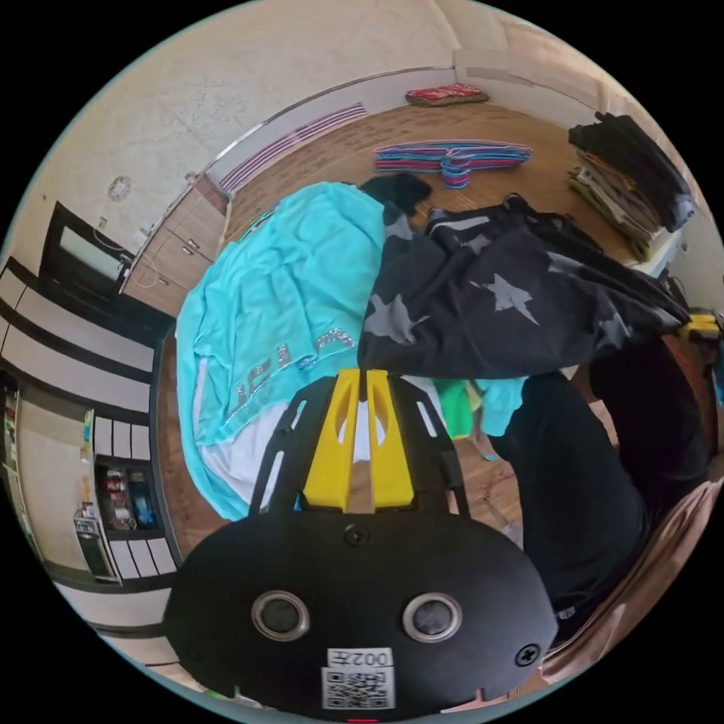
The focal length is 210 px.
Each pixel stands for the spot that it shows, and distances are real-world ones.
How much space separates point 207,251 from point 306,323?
1720 millimetres

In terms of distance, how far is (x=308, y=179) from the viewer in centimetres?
72.3

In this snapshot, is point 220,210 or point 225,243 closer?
point 225,243

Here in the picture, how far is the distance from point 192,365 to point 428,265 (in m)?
0.515

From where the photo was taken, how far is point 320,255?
354 mm

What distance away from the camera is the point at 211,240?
3.940 ft

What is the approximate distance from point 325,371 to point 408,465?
0.773 ft

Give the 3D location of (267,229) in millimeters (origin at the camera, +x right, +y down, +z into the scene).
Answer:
(-243, -342, 427)

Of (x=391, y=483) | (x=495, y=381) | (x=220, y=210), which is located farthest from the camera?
(x=220, y=210)

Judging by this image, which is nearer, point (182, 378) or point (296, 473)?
point (296, 473)

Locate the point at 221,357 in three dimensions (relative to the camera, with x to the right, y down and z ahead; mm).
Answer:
(-299, -23, 382)

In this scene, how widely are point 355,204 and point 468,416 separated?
1.409 feet

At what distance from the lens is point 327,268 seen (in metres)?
0.341

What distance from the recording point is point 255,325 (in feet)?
1.237

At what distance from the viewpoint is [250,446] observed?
30.7cm

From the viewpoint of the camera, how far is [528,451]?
0.721 feet

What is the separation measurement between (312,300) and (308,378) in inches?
5.22

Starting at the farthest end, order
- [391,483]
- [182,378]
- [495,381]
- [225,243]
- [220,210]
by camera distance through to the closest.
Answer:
[220,210] > [225,243] > [182,378] > [495,381] > [391,483]

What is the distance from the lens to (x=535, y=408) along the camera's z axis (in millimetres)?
226

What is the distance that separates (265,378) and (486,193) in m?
0.645

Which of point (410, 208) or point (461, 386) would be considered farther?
point (410, 208)

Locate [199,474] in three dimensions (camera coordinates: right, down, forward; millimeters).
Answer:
(-350, 221, 333)

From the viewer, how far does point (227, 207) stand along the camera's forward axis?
3.654 ft
